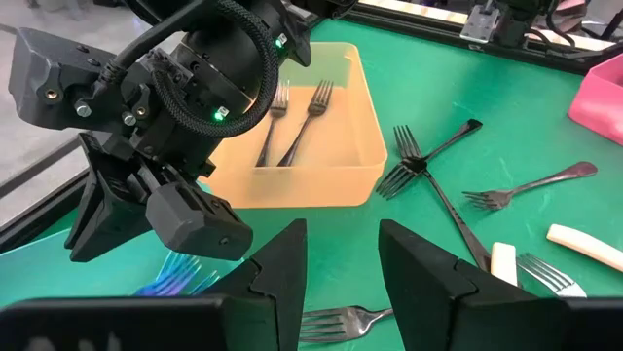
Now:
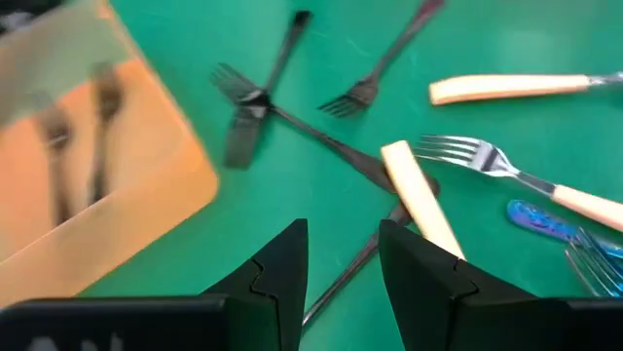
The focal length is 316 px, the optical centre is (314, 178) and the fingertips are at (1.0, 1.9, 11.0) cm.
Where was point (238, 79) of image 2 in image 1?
[411, 142]
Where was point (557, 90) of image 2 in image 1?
out of view
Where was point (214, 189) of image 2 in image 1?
[365, 199]
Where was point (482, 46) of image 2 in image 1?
[609, 218]
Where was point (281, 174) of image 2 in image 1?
[410, 216]
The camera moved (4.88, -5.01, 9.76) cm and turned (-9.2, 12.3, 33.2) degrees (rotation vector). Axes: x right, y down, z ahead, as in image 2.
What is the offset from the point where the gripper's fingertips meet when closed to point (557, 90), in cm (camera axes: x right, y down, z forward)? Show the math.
In image 1: out of view, so can't triangulate
Depth by eye ~ 23.4 cm
Right of the camera ~ 18.2 cm
Down from the camera ~ -6.6 cm
From the fingertips = (right, down, depth) - fingertips = (18.2, -6.6, 23.4) - (1.0, 1.9, 11.0) = (17.2, -8.5, 12.4) cm
If I closed now, would that point be between the fingertips? no
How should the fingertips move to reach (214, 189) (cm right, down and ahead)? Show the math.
In image 1: (365, 199)
Lens distortion: small
Without the rotation = (365, 199) rotated by (9.2, -12.3, -33.2) degrees = (289, 139)
Shift in x = 289 - 214 = 75 px
Pixels from centre = 289 - 314 = -25 px
Depth = (focal length * move right - pixels from centre * move ahead) / shift = (316 * 4.88 - (-25) * 9.76) / 75 = (1542.08 - (-244)) / 75 = 1786.08 / 75 = 23.8 cm
Right of the camera = (x - centre x) * depth / focal length = (214 - 314) * 23.8 / 316 = -7.5 cm
Down from the camera = (y - centre y) * depth / focal length = (189 - 178) * 23.8 / 316 = 0.8 cm
From the fingertips = (right, down, depth) - fingertips = (-7.5, 0.8, 23.8) - (1.0, 1.9, 11.0) = (-8.5, -1.1, 12.8) cm
If I closed now, would that point be between the fingertips? no
